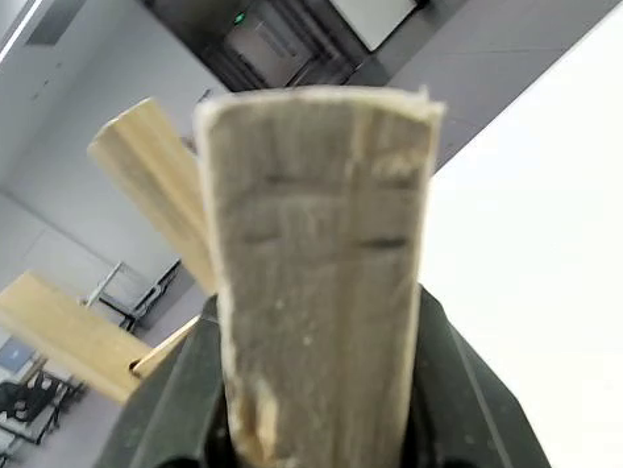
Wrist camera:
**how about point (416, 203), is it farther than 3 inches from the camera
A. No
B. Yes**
A. No

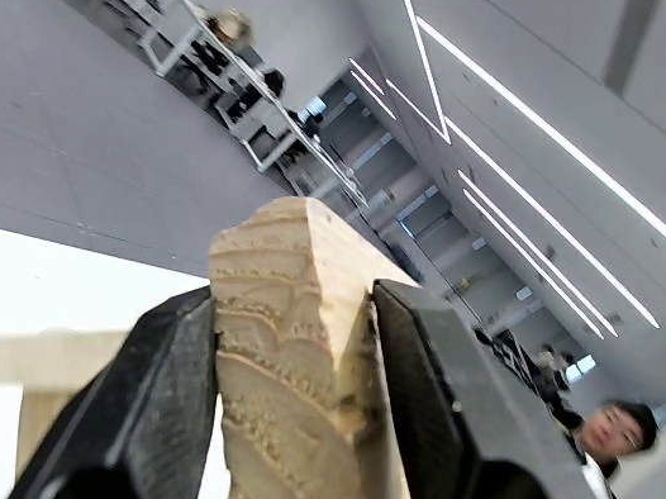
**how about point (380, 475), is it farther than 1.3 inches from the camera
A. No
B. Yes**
B. Yes

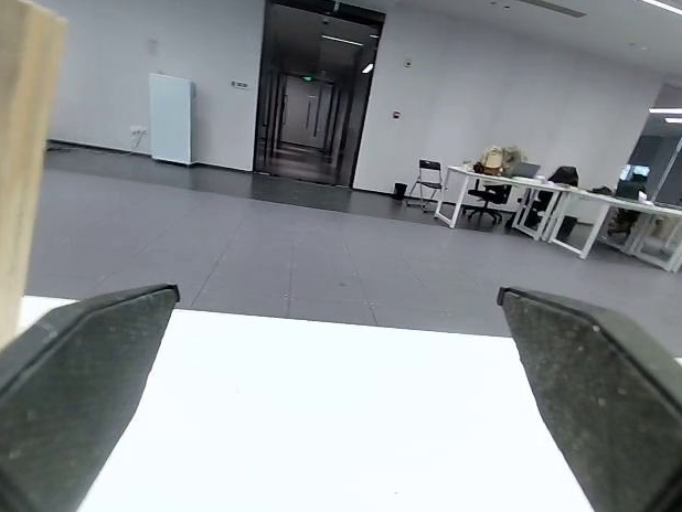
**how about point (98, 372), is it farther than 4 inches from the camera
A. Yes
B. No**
B. No

